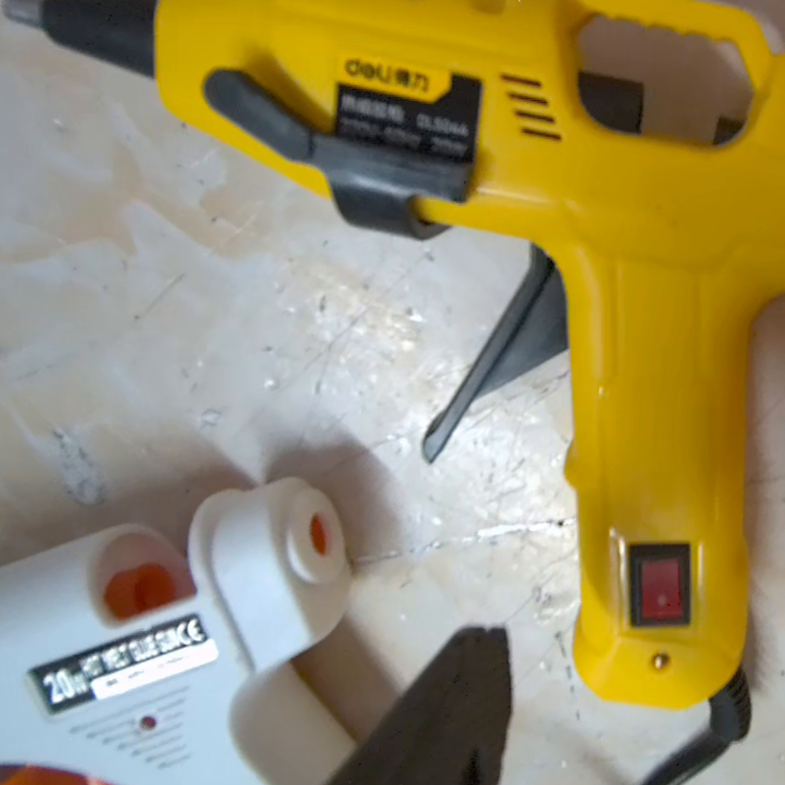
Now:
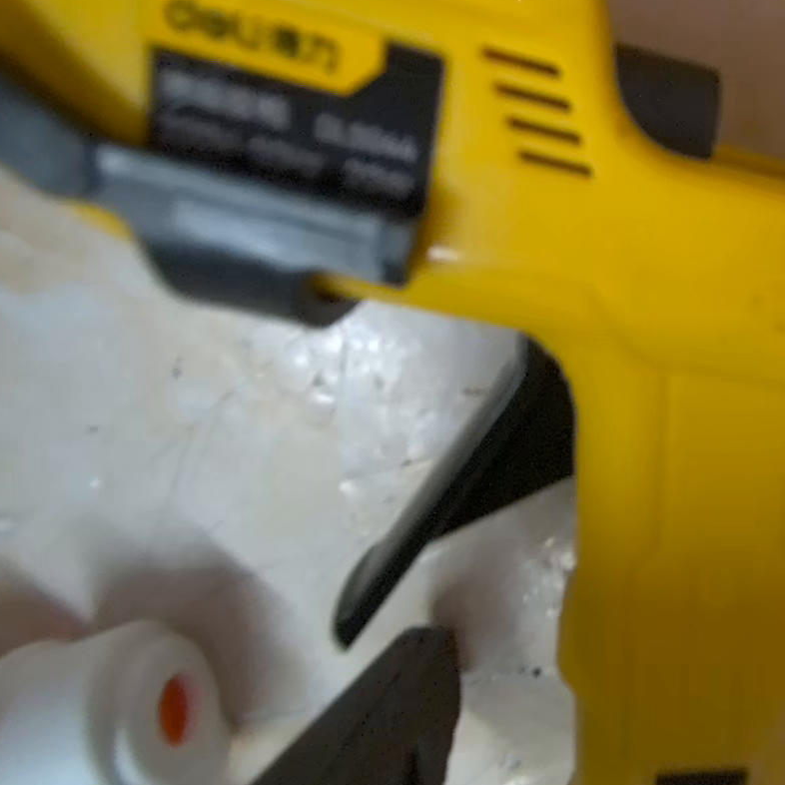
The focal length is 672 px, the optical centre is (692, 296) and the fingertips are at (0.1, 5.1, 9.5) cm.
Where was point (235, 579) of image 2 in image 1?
[356, 454]
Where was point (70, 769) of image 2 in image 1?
[261, 554]
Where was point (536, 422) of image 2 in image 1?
[543, 298]
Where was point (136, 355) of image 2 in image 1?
[297, 296]
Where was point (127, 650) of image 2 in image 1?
[290, 490]
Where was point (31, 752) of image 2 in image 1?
[238, 543]
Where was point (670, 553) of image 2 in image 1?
[623, 380]
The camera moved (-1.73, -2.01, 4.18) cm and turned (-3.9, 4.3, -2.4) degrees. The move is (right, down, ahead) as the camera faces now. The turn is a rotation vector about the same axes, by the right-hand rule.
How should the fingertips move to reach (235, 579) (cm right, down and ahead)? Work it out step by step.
In image 1: (356, 454)
Lens distortion: small
Corrected for the turn = (356, 454) rotated by (3.9, -4.3, 2.4) degrees = (290, 396)
Shift in y = 396 - 579 = -183 px
Pixels from centre = 396 - 296 = 100 px
Depth = (focal length × move down - pixels from centre × move ahead) / shift = (672 × (-2.01) - 100 × 4.18) / (-183) = (-1350.72 - 418) / (-183) = -1768.72 / (-183) = 9.7 cm
Right of the camera ≈ -6.6 cm
Down from the camera ≈ 3.8 cm
From the fingertips = (right, down, depth) - fingertips = (-6.6, 3.8, 9.7) - (0.1, 5.1, 9.5) = (-6.7, -1.3, 0.2) cm
If I closed now, would that point be between the fingertips? no
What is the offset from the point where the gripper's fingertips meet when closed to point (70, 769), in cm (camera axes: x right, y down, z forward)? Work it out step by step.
In image 1: (261, 554)
Lens distortion: small
Corrected for the turn = (261, 554) rotated by (3.9, -4.3, 2.4) degrees = (187, 495)
Shift in y = 495 - 769 = -274 px
Pixels from centre = 495 - 296 = 199 px
Depth = (focal length × move down - pixels from centre × move ahead) / shift = (672 × (-2.01) - 199 × 4.18) / (-274) = (-1350.72 - 831.82) / (-274) = -2182.54 / (-274) = 8.0 cm
Right of the camera ≈ -7.4 cm
Down from the camera ≈ 5.2 cm
From the fingertips = (right, down, depth) - fingertips = (-7.4, 5.2, 8.0) - (0.1, 5.1, 9.5) = (-7.5, 0.1, -1.5) cm
If I closed now, would that point be between the fingertips? no
